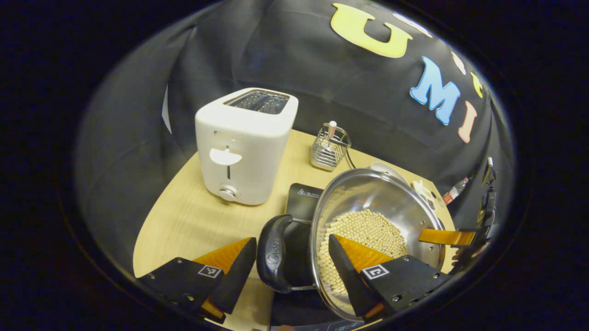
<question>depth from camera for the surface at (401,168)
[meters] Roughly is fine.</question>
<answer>Approximately 0.61 m.</answer>
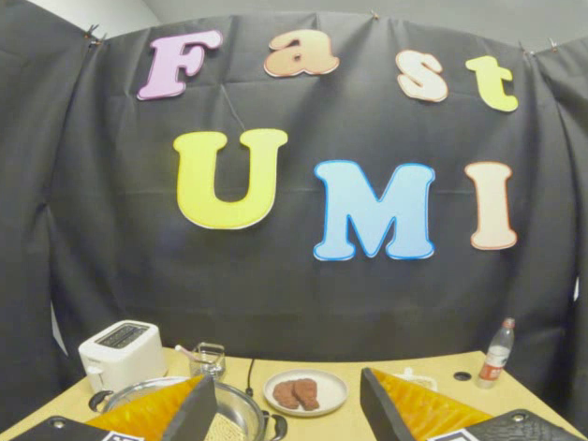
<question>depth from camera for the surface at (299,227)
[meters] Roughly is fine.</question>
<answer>Approximately 0.81 m.</answer>
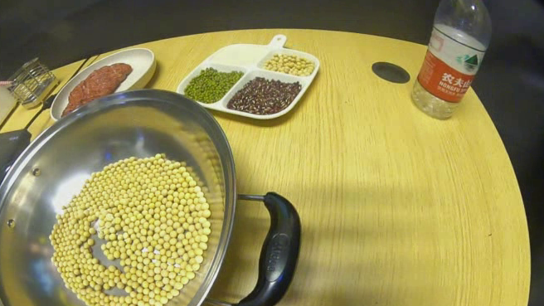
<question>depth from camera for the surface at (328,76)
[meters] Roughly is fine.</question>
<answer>Approximately 0.34 m.</answer>
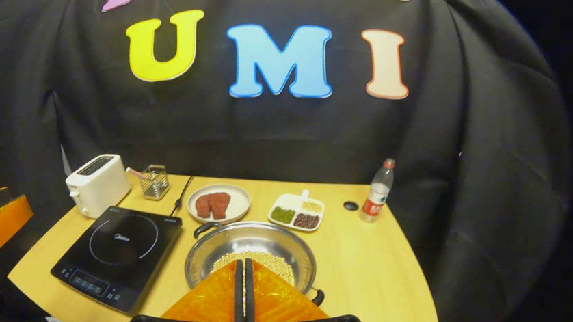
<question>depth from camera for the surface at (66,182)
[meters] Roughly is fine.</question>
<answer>Approximately 0.42 m.</answer>
